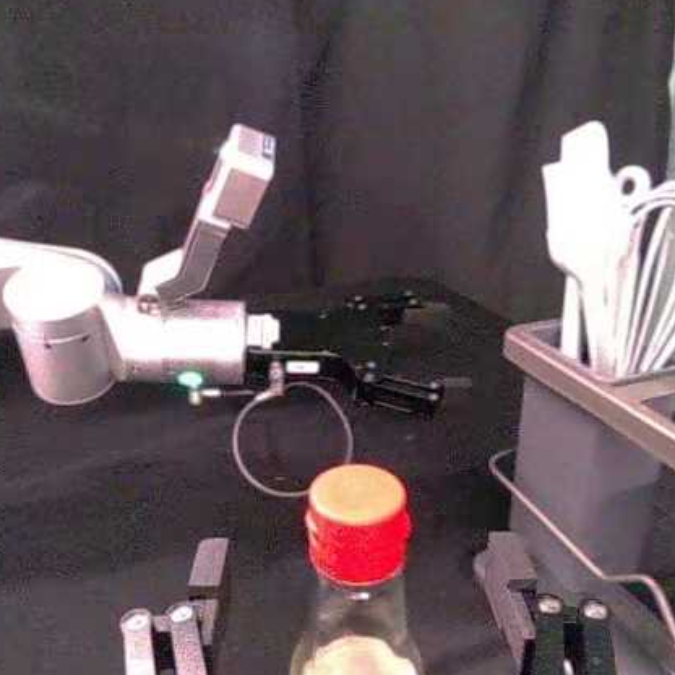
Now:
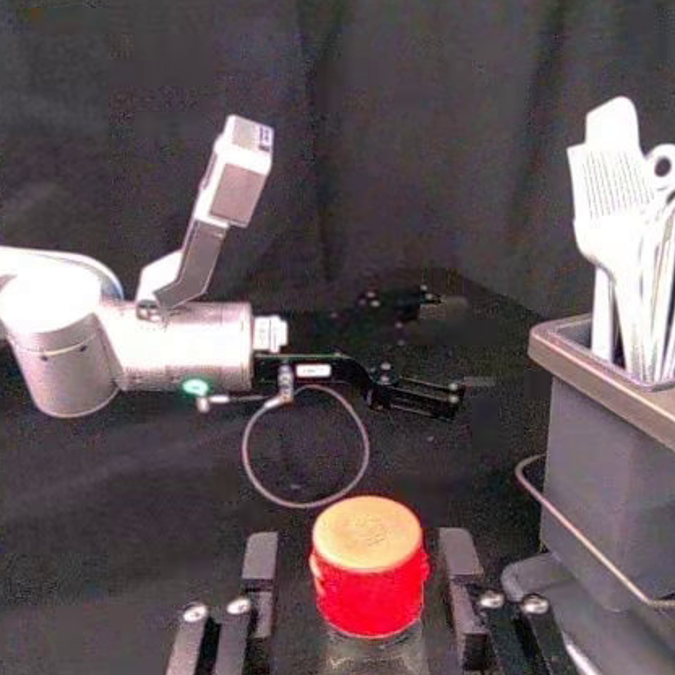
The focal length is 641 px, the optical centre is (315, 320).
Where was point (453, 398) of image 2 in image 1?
[433, 396]
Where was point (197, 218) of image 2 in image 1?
[200, 218]
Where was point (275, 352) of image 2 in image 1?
[266, 349]
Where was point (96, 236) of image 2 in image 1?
[89, 232]
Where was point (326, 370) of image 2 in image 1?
[315, 367]
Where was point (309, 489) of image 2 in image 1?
[294, 480]
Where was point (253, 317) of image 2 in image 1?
[247, 314]
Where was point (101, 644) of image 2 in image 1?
[95, 618]
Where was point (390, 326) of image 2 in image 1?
[375, 328]
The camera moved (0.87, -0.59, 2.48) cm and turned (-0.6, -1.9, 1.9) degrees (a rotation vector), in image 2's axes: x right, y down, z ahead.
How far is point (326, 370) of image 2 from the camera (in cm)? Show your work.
Same point in image 1: (315, 367)
Lens distortion: small
Corrected for the turn = (315, 367) rotated by (0.6, 1.9, -1.9) degrees = (338, 360)
Parallax in x = 338 - 326 = 12 px
Pixels from centre = 338 - 315 = 23 px
Depth = (focal length * move right - pixels from centre * move ahead) / parallax = (641 * 0.87 - 23 * 2.48) / 12 = (557.67 - 57.04) / 12 = 500.63 / 12 = 41.7 cm
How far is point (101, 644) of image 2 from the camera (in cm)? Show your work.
Same point in image 1: (95, 618)
Lens distortion: small
Corrected for the turn = (95, 618) rotated by (0.6, 1.9, -1.9) degrees = (129, 613)
Parallax in y = 613 - 644 = -31 px
Pixels from centre = 613 - 320 = 293 px
Depth = (focal length * move down - pixels from centre * move ahead) / parallax = (641 * (-0.59) - 293 * 2.48) / (-31) = (-378.19 - 726.64) / (-31) = -1104.83 / (-31) = 35.6 cm
